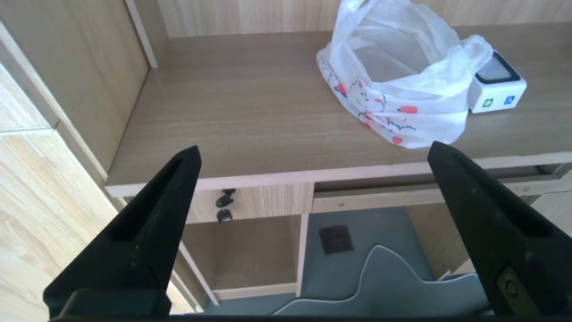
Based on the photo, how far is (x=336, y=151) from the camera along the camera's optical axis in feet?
1.57

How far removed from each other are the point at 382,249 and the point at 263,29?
0.88 m

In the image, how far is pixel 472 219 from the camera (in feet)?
0.33

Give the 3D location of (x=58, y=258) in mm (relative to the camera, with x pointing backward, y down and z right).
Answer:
(-569, 161, -444)

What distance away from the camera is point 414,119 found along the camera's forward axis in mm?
446

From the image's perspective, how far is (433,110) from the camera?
0.42m

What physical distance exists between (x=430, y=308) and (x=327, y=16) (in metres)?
0.98

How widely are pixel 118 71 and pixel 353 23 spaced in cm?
44.5

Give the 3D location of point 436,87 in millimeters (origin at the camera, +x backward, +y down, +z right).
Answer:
(-394, -120, 207)

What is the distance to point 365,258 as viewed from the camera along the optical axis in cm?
110.4

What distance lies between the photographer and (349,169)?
0.46 m

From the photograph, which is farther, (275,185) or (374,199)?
(374,199)

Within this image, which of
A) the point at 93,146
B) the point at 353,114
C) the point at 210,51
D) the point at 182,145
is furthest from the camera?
the point at 210,51

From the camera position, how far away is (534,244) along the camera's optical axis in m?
0.08

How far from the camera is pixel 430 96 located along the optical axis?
15.95 inches

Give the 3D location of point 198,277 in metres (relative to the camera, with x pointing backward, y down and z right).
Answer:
(-0.799, 0.281, -0.236)

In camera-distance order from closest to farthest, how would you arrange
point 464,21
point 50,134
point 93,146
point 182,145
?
point 50,134 → point 93,146 → point 182,145 → point 464,21

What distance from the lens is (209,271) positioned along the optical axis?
34.59 inches

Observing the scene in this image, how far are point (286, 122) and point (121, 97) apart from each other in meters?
0.29

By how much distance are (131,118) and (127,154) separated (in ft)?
0.30

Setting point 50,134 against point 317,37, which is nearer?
point 50,134

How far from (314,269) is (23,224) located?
2.791 ft

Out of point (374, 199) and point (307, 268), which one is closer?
point (374, 199)
